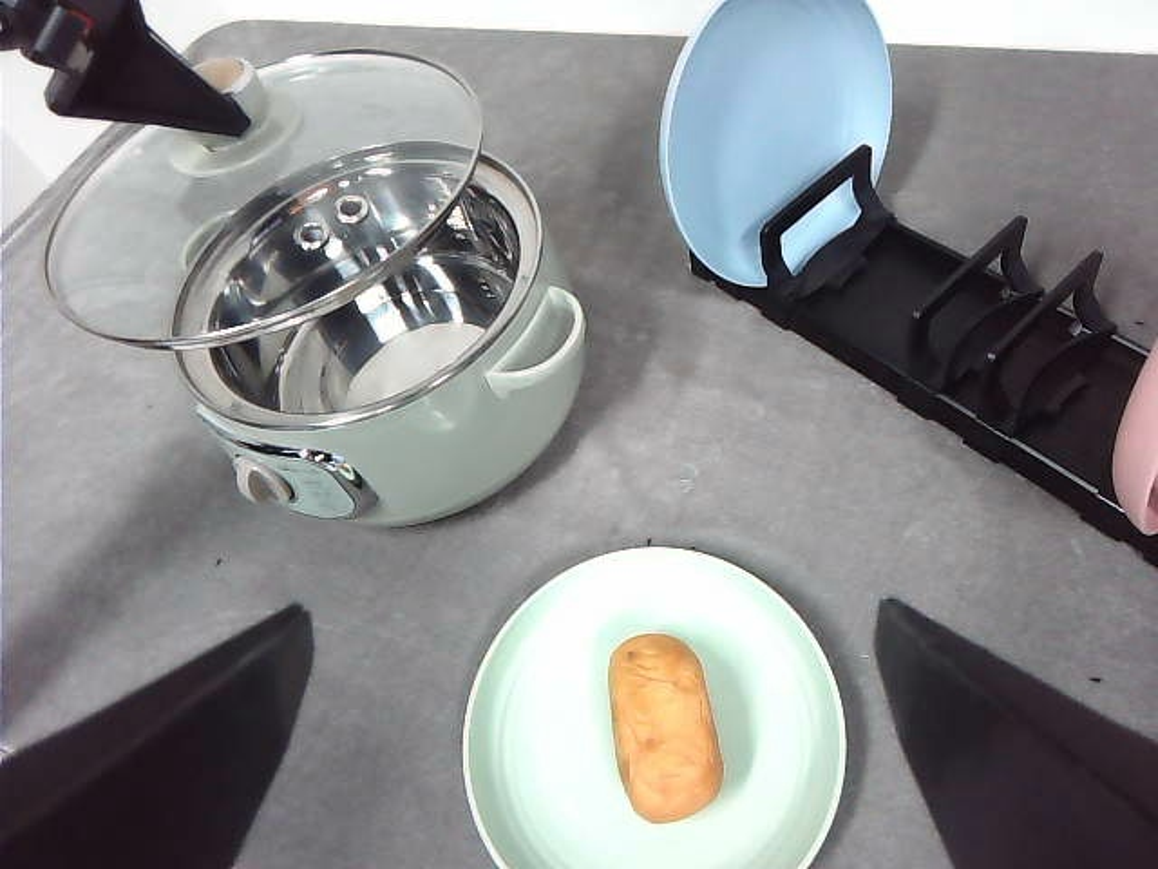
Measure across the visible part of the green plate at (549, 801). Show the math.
True size: about 19.9 cm
Edges: (467, 708), (840, 708)
Size in the image = 840 - 467 = 373 px
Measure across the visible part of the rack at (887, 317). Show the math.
True size: about 11.7 cm
Edges: (921, 413), (1021, 255)
Size in the image = sqrt((1021 - 921)^2 + (413 - 255)^2) = 187 px
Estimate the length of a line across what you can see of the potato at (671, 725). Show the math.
True size: about 4.8 cm
Edges: (616, 737), (711, 717)
Size in the image = sqrt((711 - 616)^2 + (737 - 717)^2) = 97 px
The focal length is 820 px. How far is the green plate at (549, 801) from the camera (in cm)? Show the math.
Depth = focal length * true size / size in the image = 820 * 19.9 / 373 = 43.7 cm
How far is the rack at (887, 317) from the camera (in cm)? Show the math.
Depth = focal length * true size / size in the image = 820 * 11.7 / 187 = 51.3 cm
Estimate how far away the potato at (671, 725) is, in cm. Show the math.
Depth = focal length * true size / size in the image = 820 * 4.8 / 97 = 40.6 cm
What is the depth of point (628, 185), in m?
0.703
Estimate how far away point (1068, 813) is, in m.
0.080
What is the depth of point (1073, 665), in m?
0.428
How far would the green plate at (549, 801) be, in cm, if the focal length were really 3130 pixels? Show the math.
Depth = focal length * true size / size in the image = 3130 * 19.9 / 373 = 167.0 cm
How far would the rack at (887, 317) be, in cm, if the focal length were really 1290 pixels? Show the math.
Depth = focal length * true size / size in the image = 1290 * 11.7 / 187 = 80.7 cm
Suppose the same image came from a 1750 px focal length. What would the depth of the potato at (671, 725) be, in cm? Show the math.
Depth = focal length * true size / size in the image = 1750 * 4.8 / 97 = 86.6 cm
